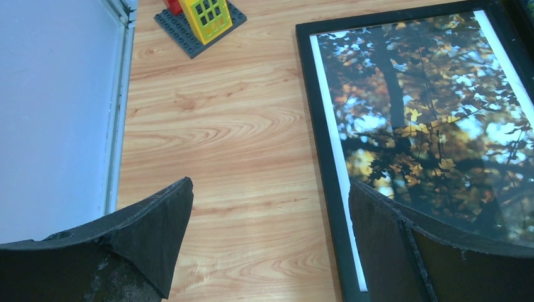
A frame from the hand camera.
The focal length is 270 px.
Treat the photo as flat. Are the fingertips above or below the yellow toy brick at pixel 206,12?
below

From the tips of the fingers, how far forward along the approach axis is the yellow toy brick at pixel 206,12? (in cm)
36.7 centimetres

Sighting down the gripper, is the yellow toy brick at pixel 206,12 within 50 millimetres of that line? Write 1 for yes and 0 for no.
0

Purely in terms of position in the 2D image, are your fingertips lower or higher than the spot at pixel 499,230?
higher

